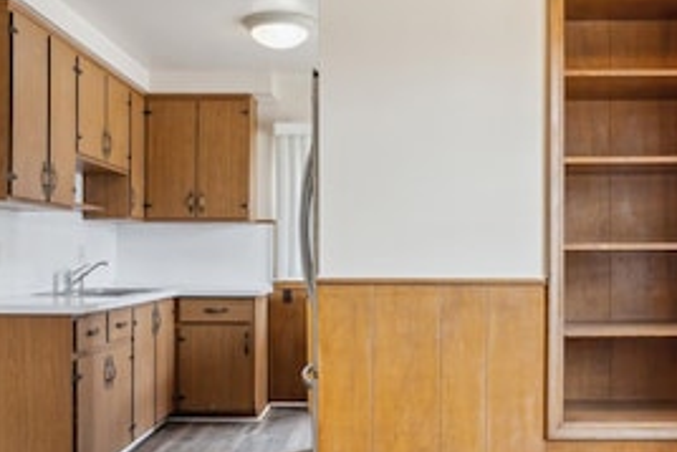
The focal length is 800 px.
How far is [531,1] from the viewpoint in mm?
2712

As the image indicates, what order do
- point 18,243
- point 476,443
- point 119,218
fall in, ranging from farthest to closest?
point 119,218 → point 18,243 → point 476,443

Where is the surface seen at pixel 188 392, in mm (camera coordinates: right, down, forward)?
(-1012, 1129, 5359)

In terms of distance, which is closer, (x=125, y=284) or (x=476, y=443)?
(x=476, y=443)

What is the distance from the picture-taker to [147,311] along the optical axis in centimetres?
476

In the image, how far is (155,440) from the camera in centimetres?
479

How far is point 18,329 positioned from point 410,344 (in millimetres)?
1890

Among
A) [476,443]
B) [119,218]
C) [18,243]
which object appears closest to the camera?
[476,443]

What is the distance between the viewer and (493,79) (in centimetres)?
270

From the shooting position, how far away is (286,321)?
5938mm

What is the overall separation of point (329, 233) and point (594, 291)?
1.07 metres

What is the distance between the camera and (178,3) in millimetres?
4203

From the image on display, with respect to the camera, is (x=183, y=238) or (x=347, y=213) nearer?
(x=347, y=213)

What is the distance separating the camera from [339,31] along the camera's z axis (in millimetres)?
2730

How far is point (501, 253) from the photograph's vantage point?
2680 millimetres

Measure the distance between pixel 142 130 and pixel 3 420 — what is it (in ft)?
8.33

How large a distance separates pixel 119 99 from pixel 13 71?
150cm

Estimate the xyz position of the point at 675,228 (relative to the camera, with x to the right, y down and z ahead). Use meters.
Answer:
(1.27, 0.01, 2.99)

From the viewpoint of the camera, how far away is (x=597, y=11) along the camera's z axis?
293cm

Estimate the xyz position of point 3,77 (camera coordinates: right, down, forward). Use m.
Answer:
(-1.45, -0.64, 3.55)

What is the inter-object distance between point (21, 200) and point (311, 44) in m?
2.03

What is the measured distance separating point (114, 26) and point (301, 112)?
1758 mm
